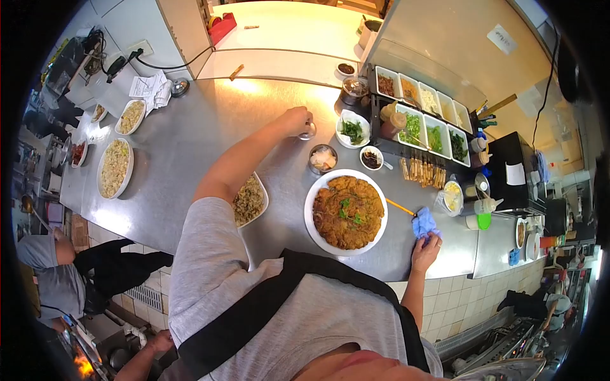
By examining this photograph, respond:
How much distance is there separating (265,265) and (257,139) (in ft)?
0.830

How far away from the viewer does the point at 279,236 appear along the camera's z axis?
0.526 meters

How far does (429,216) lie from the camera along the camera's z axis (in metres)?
0.528

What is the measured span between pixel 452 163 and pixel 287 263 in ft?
2.320

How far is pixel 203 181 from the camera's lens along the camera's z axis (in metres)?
0.299

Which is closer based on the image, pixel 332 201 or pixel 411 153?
pixel 332 201

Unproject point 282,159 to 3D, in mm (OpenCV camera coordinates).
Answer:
(-82, -120, 550)

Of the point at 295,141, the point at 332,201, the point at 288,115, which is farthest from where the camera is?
the point at 295,141

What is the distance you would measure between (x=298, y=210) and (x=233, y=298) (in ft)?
1.195

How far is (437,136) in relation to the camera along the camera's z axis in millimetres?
552

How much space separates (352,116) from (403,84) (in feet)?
0.864

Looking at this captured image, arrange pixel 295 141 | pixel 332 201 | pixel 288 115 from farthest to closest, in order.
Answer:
pixel 295 141 > pixel 332 201 > pixel 288 115

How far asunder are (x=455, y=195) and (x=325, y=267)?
575 mm

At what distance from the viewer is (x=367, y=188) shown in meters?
0.507

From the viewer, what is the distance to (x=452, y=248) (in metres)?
0.563

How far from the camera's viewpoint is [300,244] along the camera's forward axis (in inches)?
20.95

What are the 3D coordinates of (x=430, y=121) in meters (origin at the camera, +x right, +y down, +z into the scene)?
(0.419, -0.279, 0.551)

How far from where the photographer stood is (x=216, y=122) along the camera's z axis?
518mm

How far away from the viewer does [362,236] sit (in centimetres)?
49.1

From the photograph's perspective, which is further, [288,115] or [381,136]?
[381,136]

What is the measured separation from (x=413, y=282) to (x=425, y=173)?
350mm

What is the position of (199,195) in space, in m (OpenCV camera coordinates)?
(-0.188, -0.010, 0.291)
